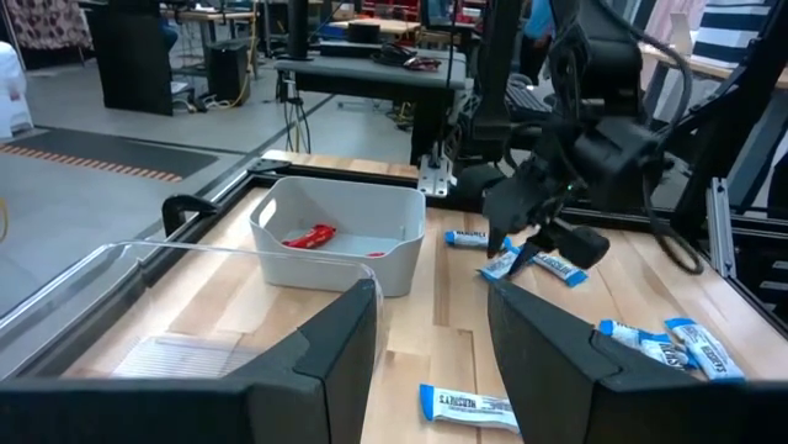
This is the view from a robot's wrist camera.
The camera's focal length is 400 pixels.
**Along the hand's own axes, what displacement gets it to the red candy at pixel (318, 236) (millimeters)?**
116 to the left / 137 down / 392 forward

